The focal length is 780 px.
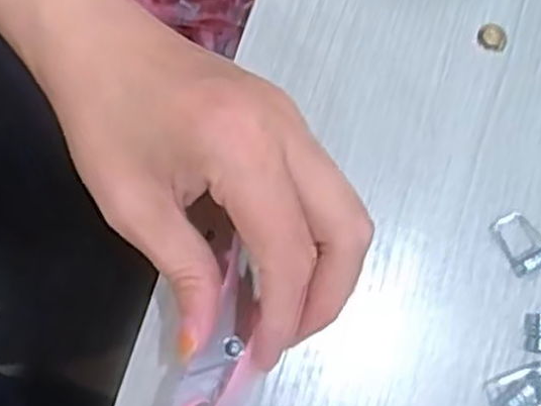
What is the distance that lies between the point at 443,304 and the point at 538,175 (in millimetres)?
63

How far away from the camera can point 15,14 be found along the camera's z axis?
10.28 inches

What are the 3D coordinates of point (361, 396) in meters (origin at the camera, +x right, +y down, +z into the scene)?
(0.033, 0.070, 0.289)

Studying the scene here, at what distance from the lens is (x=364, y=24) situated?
12.37 inches

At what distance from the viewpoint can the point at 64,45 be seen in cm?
25.4

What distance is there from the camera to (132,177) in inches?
9.71

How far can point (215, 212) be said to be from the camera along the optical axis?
0.949ft

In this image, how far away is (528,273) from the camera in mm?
303

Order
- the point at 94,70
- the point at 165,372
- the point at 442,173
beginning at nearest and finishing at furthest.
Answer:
1. the point at 94,70
2. the point at 165,372
3. the point at 442,173

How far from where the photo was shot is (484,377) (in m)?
0.29

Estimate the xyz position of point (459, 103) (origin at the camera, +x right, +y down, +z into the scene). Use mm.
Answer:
(74, -39, 314)

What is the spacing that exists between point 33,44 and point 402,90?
0.14 m

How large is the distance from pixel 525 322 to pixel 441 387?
0.04m

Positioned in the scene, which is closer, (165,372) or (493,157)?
(165,372)

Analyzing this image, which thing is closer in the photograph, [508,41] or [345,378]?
[345,378]

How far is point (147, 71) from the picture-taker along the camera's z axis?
24.7cm

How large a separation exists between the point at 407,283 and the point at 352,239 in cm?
6.2

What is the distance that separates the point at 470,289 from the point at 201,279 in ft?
0.36

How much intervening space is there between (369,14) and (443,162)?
66 millimetres

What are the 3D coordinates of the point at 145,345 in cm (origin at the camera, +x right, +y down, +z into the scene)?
(-4.5, 5.2, 28.0)

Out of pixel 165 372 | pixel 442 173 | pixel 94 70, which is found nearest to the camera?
pixel 94 70

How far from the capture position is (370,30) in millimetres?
314

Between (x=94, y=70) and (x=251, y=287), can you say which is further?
(x=251, y=287)
